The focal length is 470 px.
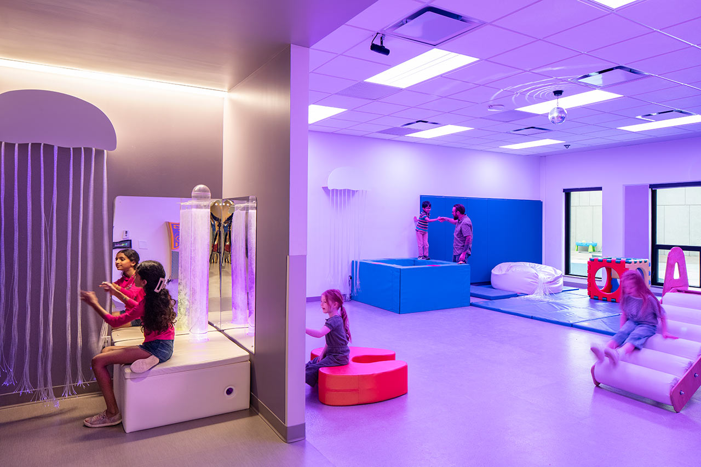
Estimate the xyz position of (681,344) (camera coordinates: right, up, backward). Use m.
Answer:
(2.97, -0.99, -4.21)

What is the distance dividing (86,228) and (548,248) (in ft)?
35.1

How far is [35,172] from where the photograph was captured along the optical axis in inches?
149

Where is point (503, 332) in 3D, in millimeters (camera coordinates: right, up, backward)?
(2117, -1364, -6488)

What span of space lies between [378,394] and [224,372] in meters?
1.28

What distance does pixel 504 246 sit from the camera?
1099 centimetres

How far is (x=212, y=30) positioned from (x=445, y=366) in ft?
12.5

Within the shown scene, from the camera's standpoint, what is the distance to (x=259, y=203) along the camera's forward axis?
3678 millimetres

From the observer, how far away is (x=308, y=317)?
7.38m

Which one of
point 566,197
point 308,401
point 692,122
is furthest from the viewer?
point 566,197

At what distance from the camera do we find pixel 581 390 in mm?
4293

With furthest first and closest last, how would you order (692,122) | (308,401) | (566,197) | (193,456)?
(566,197) > (692,122) > (308,401) > (193,456)

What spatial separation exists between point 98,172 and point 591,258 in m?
8.60

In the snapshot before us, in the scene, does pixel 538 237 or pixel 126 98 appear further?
pixel 538 237

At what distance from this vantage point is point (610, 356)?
4141 mm

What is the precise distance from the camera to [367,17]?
3852 mm

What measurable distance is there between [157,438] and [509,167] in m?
10.2

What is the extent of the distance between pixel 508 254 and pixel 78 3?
10096 mm

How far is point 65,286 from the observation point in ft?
12.8

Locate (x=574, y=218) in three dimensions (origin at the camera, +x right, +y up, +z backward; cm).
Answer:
(585, 40, -1223)

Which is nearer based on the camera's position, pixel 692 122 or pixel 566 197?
pixel 692 122

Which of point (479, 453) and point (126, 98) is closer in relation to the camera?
point (479, 453)

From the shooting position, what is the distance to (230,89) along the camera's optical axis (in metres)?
4.36
